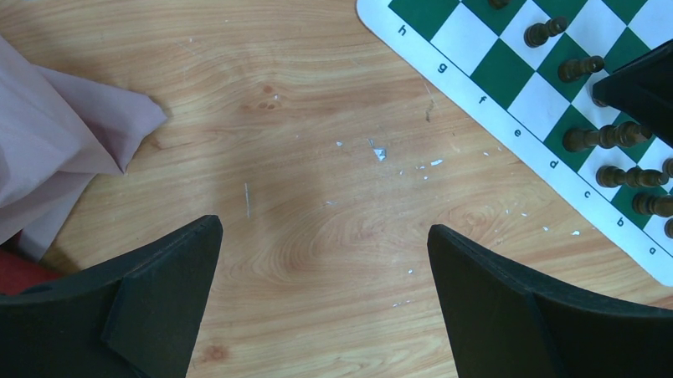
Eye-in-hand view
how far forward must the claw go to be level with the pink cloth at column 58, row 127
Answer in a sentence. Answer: The fingertips would draw level with the pink cloth at column 58, row 127 after a forward move of 31 millimeters.
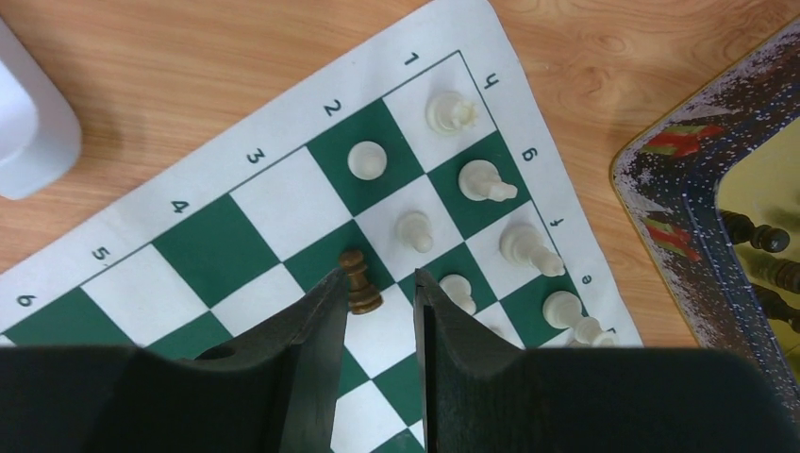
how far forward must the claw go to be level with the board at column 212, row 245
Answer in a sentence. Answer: The fingertips would draw level with the board at column 212, row 245 after a forward move of 23 millimeters.
